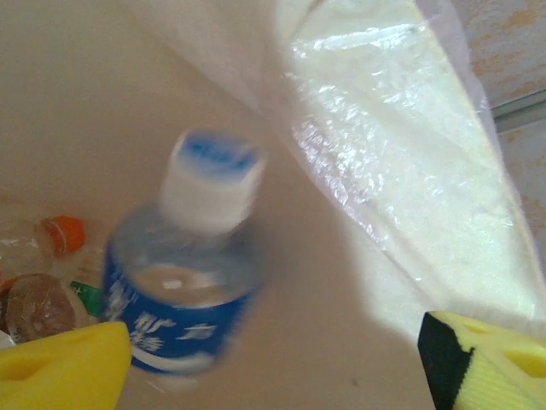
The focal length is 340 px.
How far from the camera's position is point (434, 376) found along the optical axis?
85 millimetres

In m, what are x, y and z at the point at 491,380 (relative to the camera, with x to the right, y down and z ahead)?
(0.041, 0.032, 0.062)

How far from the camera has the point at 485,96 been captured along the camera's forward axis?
1.323 feet

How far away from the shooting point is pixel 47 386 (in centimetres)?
6.4

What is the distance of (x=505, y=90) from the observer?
40.2 cm

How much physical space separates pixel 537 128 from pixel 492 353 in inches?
21.09

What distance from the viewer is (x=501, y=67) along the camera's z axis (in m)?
0.330

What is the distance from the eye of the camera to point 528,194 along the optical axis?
48.0 cm

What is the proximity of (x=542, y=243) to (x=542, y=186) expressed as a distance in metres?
0.081

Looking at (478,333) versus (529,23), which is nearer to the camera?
(478,333)

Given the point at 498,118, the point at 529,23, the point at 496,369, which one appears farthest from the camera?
the point at 498,118

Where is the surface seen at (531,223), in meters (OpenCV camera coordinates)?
(0.379, 0.025, 0.480)

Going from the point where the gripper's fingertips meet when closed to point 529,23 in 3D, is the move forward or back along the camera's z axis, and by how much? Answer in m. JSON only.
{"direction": "forward", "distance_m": 0.160}

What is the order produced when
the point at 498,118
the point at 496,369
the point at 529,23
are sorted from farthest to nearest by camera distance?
the point at 498,118 → the point at 529,23 → the point at 496,369

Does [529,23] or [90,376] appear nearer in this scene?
[90,376]

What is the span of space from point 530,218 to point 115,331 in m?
0.574

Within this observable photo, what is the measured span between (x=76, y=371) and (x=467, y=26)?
0.293m

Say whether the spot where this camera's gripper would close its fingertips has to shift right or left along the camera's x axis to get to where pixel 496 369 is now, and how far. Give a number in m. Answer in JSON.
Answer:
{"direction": "right", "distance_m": 0.040}

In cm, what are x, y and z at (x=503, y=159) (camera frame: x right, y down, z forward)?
(35.3, -7.0, 49.9)

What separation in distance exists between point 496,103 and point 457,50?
24.1 centimetres

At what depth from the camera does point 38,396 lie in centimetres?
6.2

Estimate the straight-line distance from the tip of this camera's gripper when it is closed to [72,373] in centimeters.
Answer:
4.9

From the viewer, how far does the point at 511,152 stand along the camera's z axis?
19.36 inches

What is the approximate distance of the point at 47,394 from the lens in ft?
0.211

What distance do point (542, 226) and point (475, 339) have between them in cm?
52.6

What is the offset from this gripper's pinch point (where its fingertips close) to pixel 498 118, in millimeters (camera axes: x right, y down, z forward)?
(327, -160, 381)

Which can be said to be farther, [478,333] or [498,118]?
[498,118]
